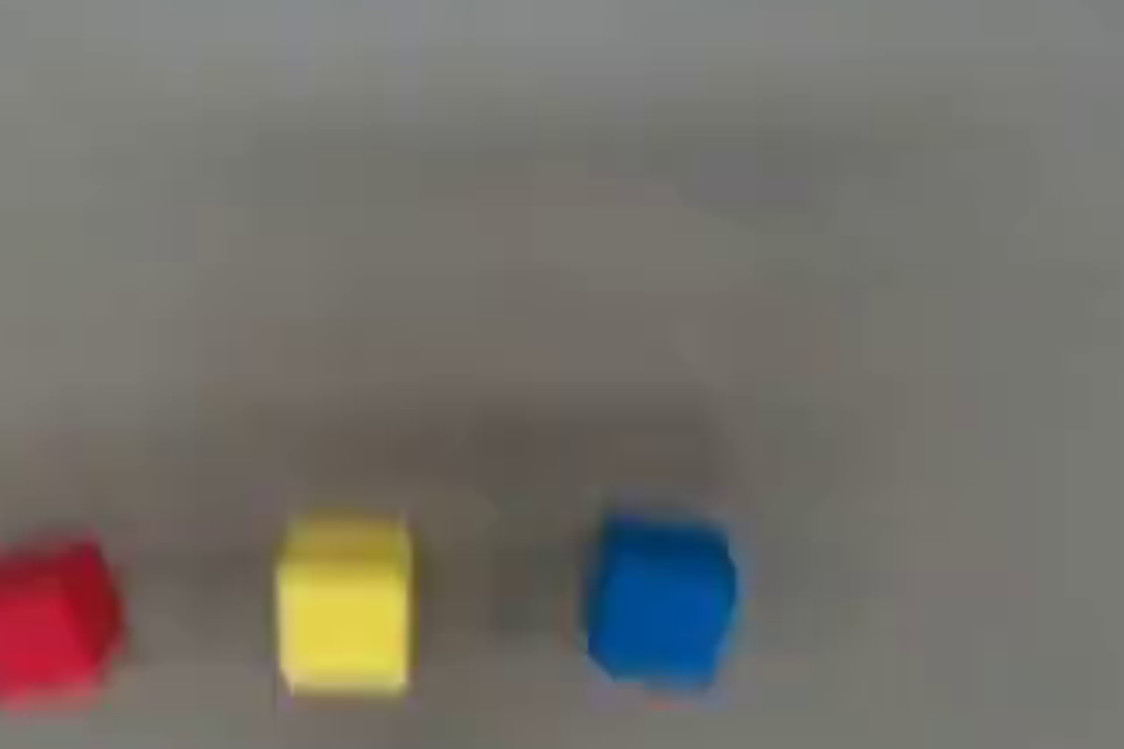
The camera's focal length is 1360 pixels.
**Drawing a vertical divider line midway between the red cube near (43, 610) and the yellow cube near (344, 568), which side of it is the yellow cube near (344, 568) on, left or right?**
right

**To centre the yellow cube near (344, 568) in the frame, would a left or right pan of the camera help?**
left

**Swiping on a touchscreen showing this image from the small solid dark-blue cube near (667, 579) straight over to the red cube near (43, 610), would the swipe go left or right?**
left

